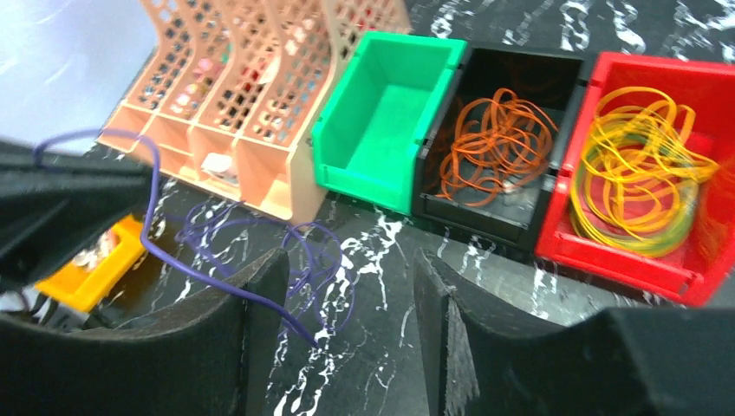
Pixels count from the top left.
The black bin at <544, 74> wider than 23 centimetres? True or false?
=> false
The black bin at <544, 74> stays where it is. Does the yellow bin at <77, 286> need to be moved left or right to reach it?
=> right
For the yellow bin at <77, 286> to reach the black bin at <544, 74>, which vertical direction in the image does it need to move?
=> up
